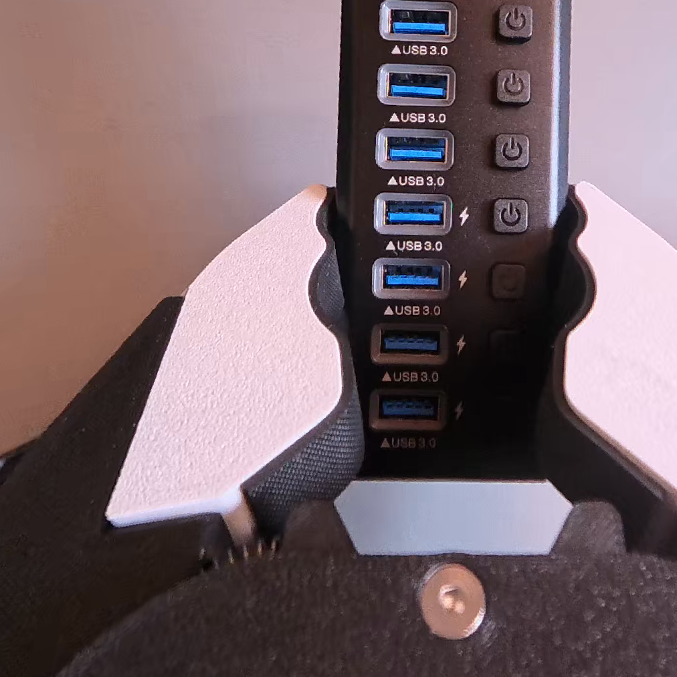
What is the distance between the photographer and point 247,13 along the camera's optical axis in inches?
9.93

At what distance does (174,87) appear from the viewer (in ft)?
0.80

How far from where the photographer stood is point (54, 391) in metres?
0.21

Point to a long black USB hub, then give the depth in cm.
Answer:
[479,27], 10.1 cm

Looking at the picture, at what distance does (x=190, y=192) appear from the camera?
0.23m

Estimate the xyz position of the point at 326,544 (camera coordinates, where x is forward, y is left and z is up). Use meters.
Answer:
(0.065, 0.000, -0.020)

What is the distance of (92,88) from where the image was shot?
0.25 metres

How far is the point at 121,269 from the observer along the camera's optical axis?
8.69 inches

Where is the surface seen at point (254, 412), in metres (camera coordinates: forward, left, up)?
(0.079, 0.010, -0.008)

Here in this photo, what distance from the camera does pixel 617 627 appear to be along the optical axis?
50 mm

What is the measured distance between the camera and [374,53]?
0.346ft

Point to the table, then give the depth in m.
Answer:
(89,138), 0.241 m
